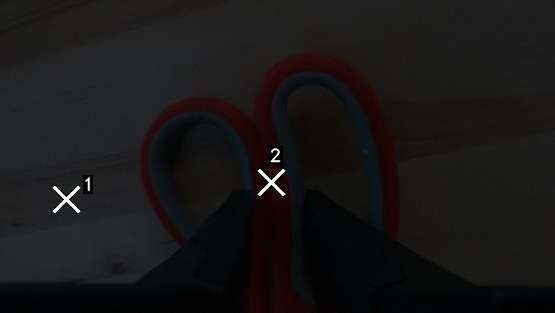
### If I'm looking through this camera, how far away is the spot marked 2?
104 mm.

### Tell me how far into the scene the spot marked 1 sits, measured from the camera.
The depth is 125 mm.

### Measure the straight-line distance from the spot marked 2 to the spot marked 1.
They're about 74 mm apart.

